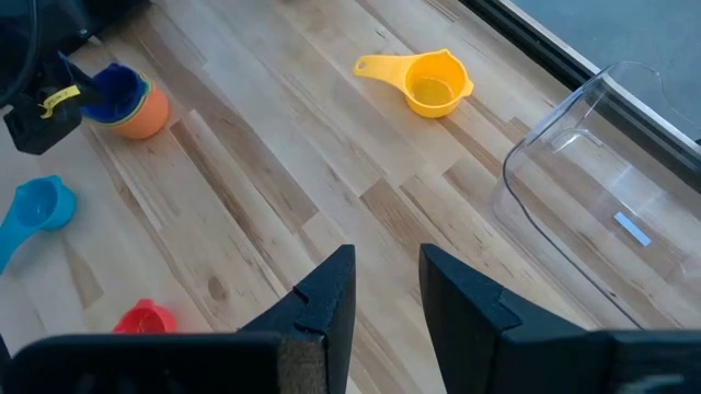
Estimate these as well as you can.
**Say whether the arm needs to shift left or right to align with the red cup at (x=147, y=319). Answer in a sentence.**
To line up with the red cup at (x=147, y=319), the gripper must shift left.

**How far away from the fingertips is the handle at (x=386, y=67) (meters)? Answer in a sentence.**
The handle at (x=386, y=67) is located 0.353 m from the end effector's fingertips.

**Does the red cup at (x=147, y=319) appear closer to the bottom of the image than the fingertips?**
Yes.

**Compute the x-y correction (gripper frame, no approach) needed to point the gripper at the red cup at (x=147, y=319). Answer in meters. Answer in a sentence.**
In the gripper's frame, pointing the fingers straight at the red cup at (x=147, y=319) calls for a shift of 0.244 m left and 0.208 m down.

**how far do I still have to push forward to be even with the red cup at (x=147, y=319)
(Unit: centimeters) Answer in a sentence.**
In the gripper's forward direction, the gap from the tips to the red cup at (x=147, y=319) measures 22.3 cm.

